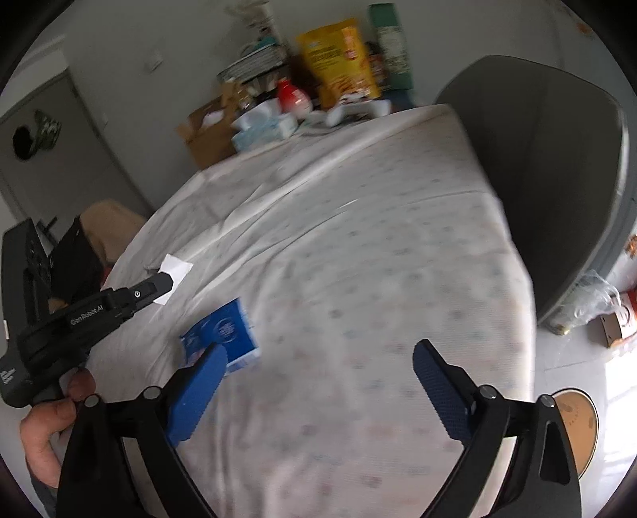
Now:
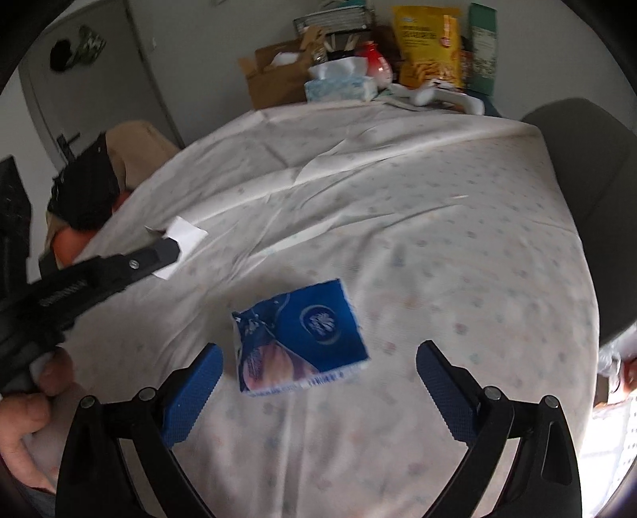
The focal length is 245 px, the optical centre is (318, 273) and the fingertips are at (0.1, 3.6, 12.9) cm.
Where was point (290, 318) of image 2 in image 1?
[209, 330]
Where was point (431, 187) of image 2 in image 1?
[324, 204]
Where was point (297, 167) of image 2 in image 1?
[223, 220]
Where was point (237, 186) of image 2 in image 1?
[183, 247]
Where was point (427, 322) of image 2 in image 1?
[307, 314]
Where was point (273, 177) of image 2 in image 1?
[206, 233]
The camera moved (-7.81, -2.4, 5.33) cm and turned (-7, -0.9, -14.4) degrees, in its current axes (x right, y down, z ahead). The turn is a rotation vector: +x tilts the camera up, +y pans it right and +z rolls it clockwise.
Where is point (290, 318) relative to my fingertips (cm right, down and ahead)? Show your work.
Same point in image 1: (209, 330)
Lens distortion: too large to triangulate
Estimated depth ≈ 13.6 cm
Right of the camera = (x − centre x) × depth / focal length = (290 − 318) × 13.6 / 245 = -1.6 cm
Down from the camera = (y − centre y) × depth / focal length = (318 − 273) × 13.6 / 245 = 2.5 cm
From the fingertips = (right, down, depth) − fingertips = (-1.6, 2.5, 13.6) − (0.1, 3.6, 12.9) = (-1.7, -1.1, 0.7) cm
If I closed now, would that point be between the fingertips? maybe
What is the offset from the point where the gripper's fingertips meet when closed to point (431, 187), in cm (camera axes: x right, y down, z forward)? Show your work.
Same point in image 1: (324, 204)
Lens distortion: too large to triangulate
Estimated depth ≈ 21.6 cm
Right of the camera ≈ 11.3 cm
Down from the camera ≈ -8.7 cm
From the fingertips = (right, down, depth) − fingertips = (11.3, -8.7, 21.6) − (0.1, 3.6, 12.9) = (11.2, -12.3, 8.7) cm
If I closed now, would that point be between the fingertips? no
